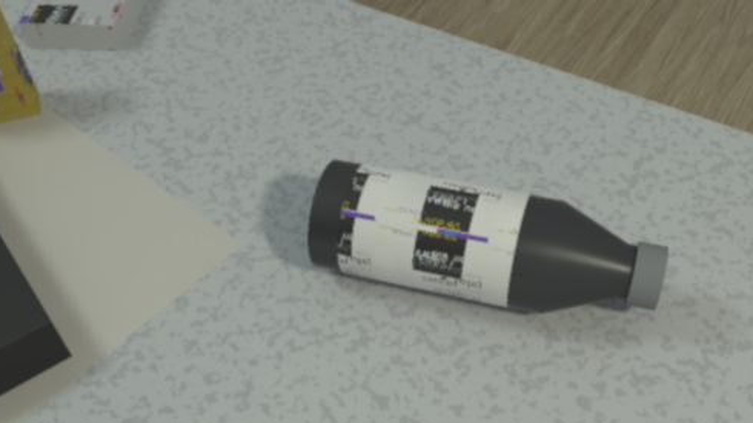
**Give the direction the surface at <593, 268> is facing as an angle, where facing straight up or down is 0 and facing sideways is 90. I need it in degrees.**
49

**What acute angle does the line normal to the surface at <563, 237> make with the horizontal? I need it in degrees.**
61

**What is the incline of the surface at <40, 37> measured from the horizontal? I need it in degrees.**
90

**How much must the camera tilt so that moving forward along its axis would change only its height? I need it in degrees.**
43

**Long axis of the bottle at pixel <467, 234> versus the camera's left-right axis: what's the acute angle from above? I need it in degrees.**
17

